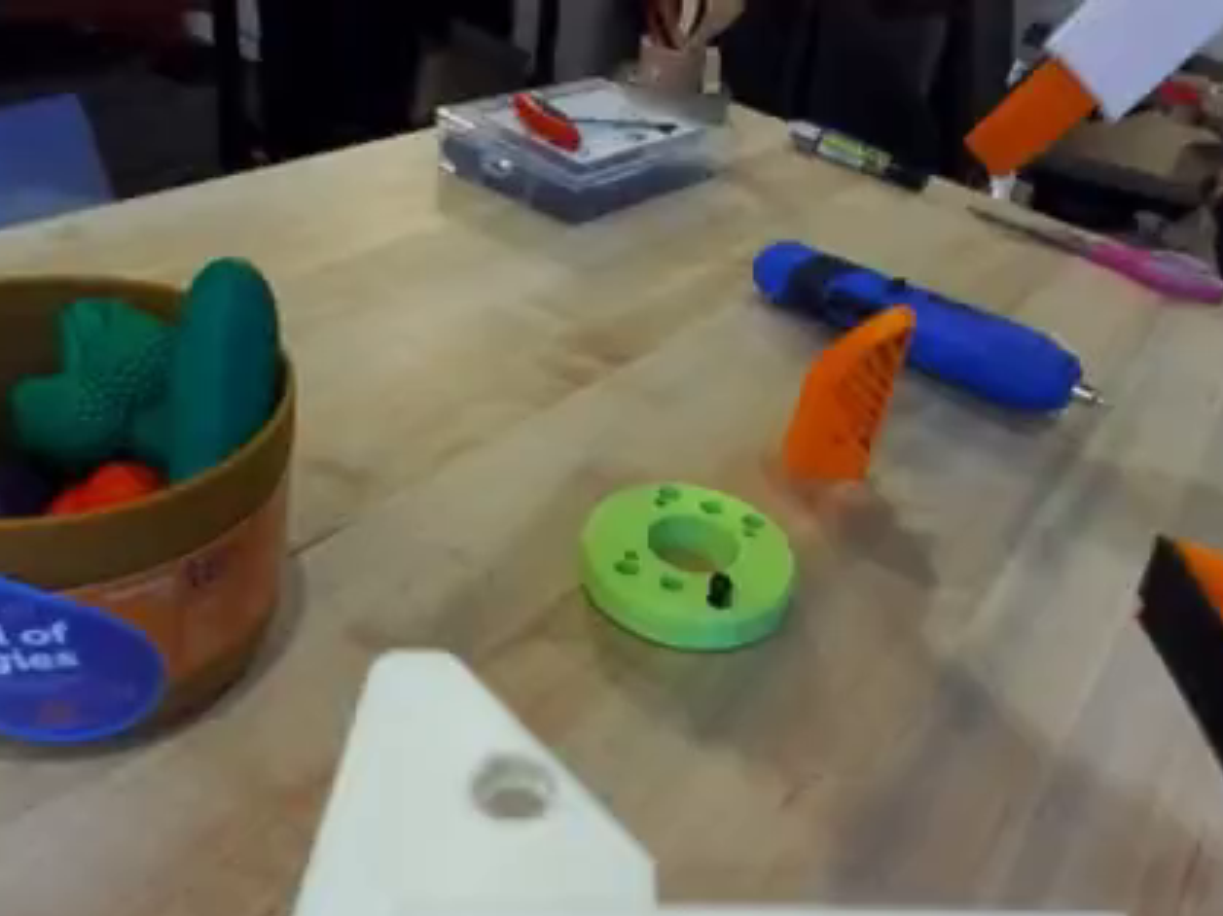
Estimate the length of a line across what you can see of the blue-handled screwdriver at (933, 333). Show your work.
Actual span ≈ 22.6 cm
Edges: (754, 261), (1101, 400)
Span in pixels = √((1101 − 754)² + (400 − 261)²) = 374 px
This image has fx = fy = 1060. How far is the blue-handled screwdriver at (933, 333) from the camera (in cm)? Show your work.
Depth = focal length × actual span / span in pixels = 1060 × 22.6 / 374 = 64.1 cm
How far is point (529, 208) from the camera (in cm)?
73.1
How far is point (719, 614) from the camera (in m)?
0.40
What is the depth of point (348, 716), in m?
0.36
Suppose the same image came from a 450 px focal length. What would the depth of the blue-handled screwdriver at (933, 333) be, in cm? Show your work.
Depth = focal length × actual span / span in pixels = 450 × 22.6 / 374 = 27.2 cm
